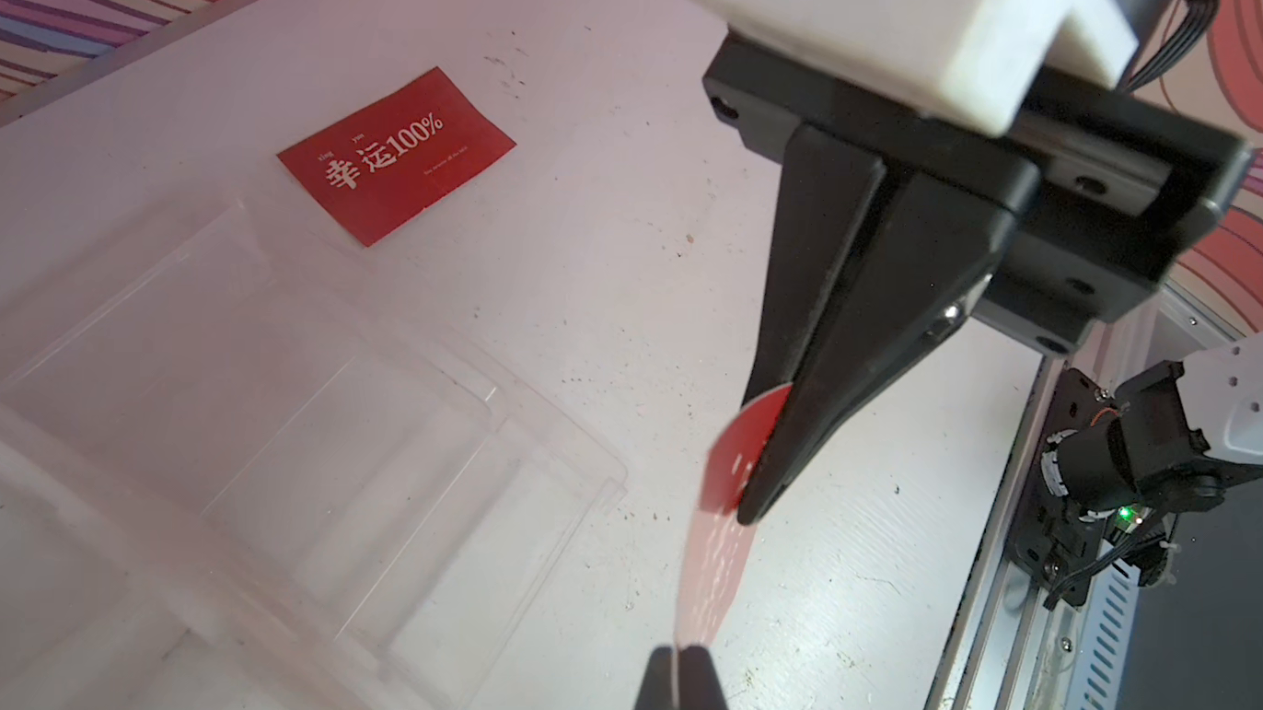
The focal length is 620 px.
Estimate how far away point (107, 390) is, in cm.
35.9
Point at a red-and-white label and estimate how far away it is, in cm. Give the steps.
Pixel: (375, 167)
Edges: (319, 202), (469, 102)
Size in pixels = √((469 − 319)² + (202 − 102)²) = 180 px
True size ≈ 14.1 cm
Distance = focal length × true size ÷ size in pixels = 620 × 14.1 ÷ 180 = 48.6 cm
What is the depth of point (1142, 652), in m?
0.490
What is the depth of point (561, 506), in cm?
40.6
